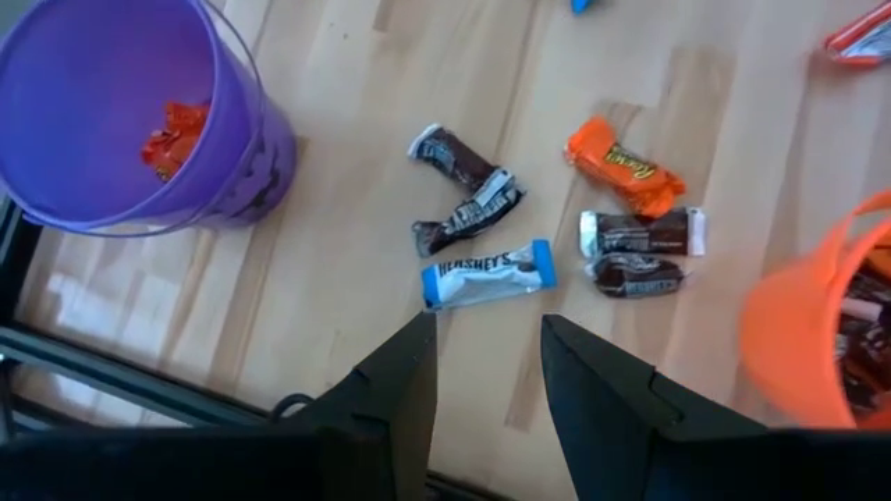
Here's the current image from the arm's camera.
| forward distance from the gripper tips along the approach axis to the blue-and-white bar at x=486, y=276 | 171 millimeters |
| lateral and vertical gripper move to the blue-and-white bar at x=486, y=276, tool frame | right 13 millimeters, then down 56 millimeters |
